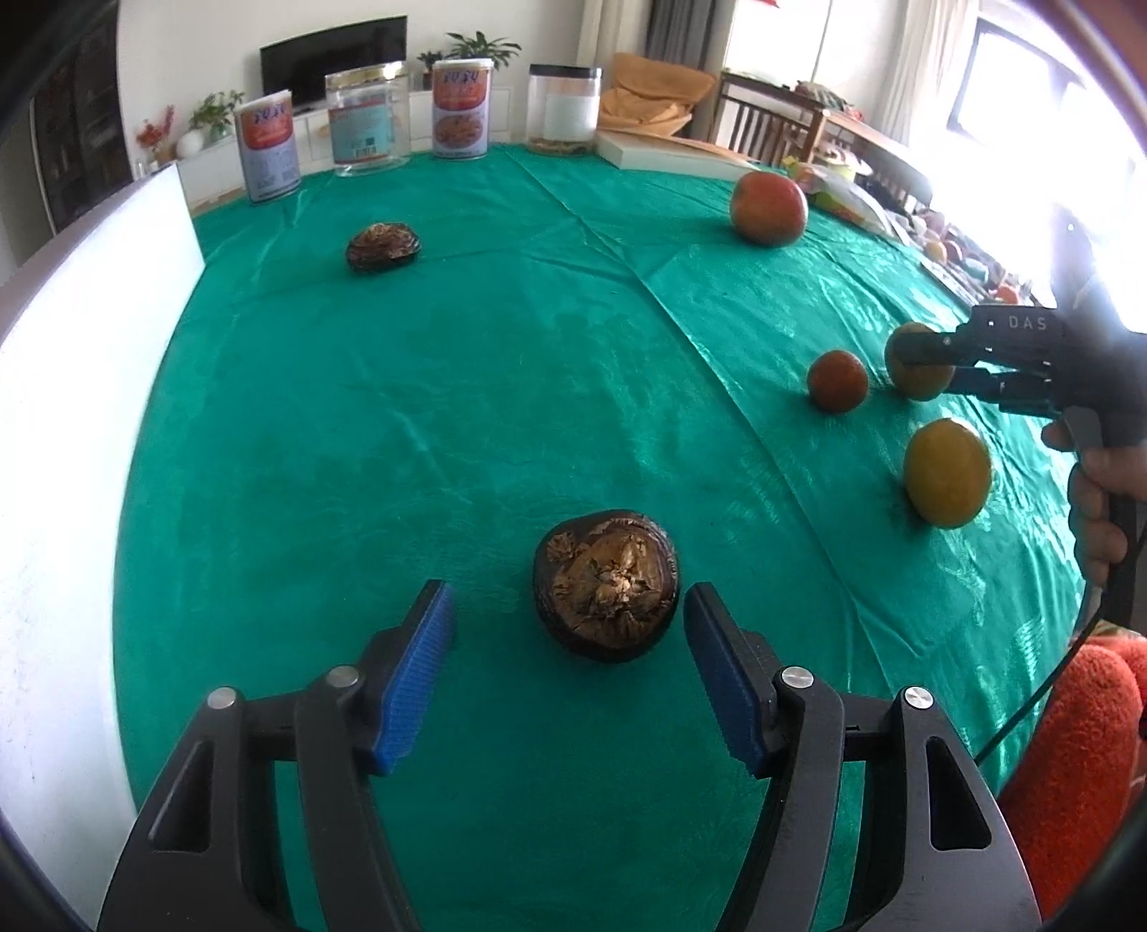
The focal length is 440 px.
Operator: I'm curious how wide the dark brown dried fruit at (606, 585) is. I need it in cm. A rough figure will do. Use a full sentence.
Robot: Measured across, the dark brown dried fruit at (606, 585) comes to 4cm.
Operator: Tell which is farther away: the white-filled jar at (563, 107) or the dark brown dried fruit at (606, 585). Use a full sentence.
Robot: Of the white-filled jar at (563, 107) and the dark brown dried fruit at (606, 585), the camera is farther from the white-filled jar.
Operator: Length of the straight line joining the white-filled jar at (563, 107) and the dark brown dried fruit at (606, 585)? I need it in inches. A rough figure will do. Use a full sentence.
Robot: The direct distance between the white-filled jar at (563, 107) and the dark brown dried fruit at (606, 585) works out to 20in.
